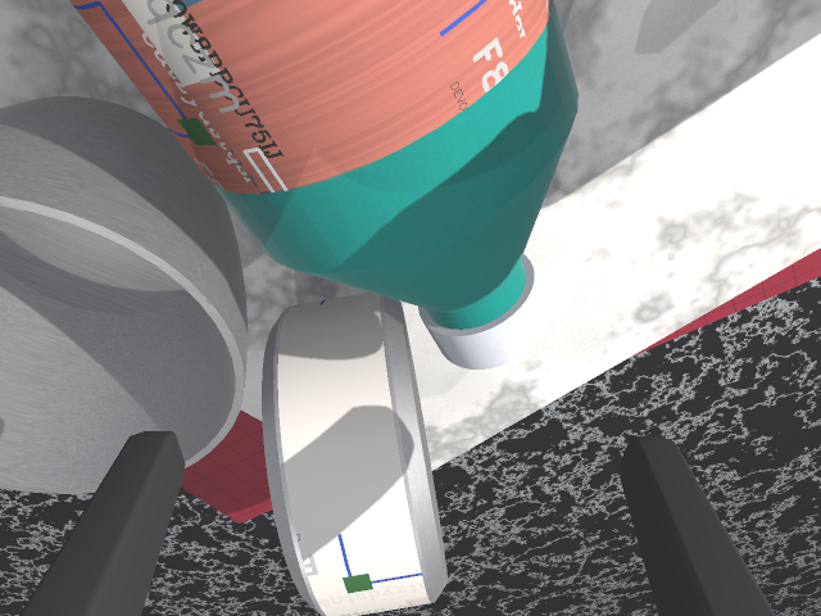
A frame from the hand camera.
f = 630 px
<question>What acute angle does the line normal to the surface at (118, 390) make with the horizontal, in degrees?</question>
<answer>9</answer>
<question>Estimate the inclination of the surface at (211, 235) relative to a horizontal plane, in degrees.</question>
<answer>83</answer>
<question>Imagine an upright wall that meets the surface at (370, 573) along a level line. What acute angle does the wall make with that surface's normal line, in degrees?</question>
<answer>13</answer>
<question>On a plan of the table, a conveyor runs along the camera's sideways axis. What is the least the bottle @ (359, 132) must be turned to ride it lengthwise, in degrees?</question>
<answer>66</answer>
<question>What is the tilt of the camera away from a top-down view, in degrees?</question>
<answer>42</answer>
